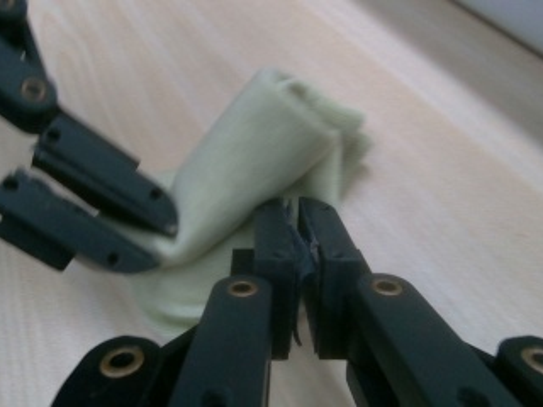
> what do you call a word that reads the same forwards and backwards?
a word like that is called a palindrome.
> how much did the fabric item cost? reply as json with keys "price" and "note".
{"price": null, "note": "can't tell the price from a photo"}
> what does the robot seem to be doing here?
it looks like two grippers are handling or folding a pale green cloth.
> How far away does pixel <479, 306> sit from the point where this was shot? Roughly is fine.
Roughly 113 mm
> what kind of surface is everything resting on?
a light wood-grain surface
